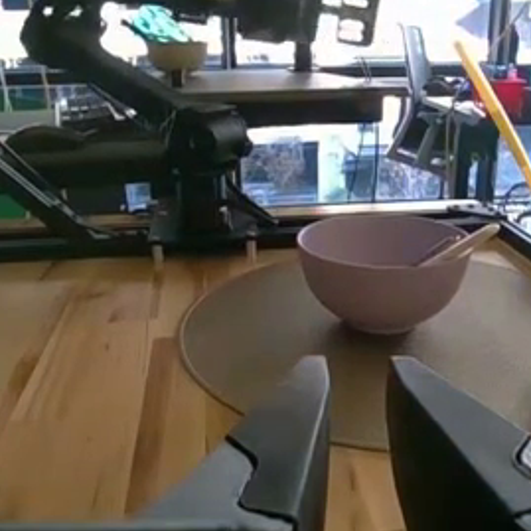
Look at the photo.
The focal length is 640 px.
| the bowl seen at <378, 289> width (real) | 12.4 cm. |
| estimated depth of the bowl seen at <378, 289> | 48.6 cm. |
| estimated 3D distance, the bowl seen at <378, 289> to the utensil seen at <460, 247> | 7.5 cm. |
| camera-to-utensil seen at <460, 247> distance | 50.0 cm. |
